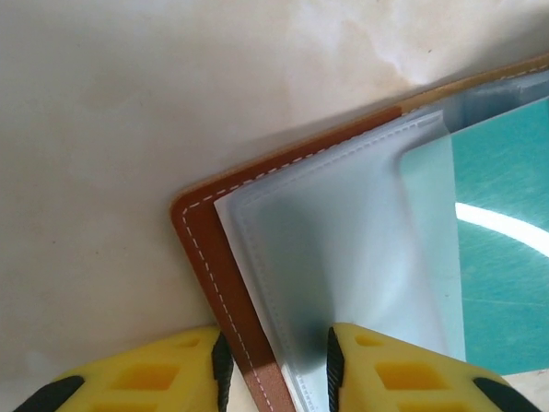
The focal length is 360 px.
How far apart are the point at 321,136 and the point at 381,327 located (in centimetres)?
5.6

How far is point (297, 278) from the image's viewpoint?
0.09m

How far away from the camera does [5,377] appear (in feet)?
0.25

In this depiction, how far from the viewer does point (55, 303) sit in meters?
0.07

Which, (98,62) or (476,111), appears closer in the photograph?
(98,62)

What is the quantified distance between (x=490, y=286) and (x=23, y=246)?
0.11 meters

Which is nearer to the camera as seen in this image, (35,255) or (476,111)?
(35,255)

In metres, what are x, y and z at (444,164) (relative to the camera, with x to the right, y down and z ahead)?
(0.041, -0.010, 0.086)

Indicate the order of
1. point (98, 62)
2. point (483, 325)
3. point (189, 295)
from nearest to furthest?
1. point (98, 62)
2. point (189, 295)
3. point (483, 325)

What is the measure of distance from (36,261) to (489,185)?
0.10 meters

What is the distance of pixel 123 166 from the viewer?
70mm

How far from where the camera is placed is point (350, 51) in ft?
0.26

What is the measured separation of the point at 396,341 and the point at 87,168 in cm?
7.2

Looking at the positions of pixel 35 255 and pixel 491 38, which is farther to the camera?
pixel 491 38

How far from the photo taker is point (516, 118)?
0.08 m

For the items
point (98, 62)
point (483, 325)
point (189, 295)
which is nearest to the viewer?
point (98, 62)

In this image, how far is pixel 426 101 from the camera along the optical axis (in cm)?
8.8

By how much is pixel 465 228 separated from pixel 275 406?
0.230 ft

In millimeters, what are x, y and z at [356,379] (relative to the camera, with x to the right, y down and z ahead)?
(14, 31, 64)

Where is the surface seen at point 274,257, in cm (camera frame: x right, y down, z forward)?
(0.0, 1.2, 8.3)

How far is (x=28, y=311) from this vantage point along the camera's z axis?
0.07 metres

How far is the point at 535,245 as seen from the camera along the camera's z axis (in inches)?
3.74

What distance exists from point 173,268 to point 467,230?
74 millimetres
